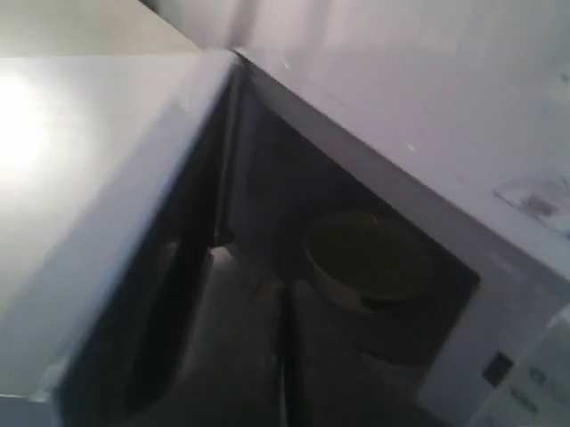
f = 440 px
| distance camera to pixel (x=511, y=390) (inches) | 7.7 |
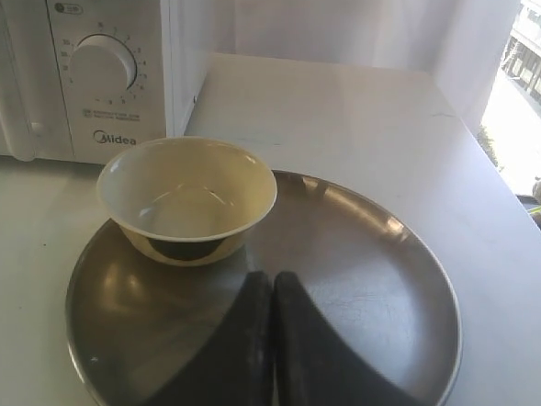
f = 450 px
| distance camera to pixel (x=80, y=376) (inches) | 9.8 |
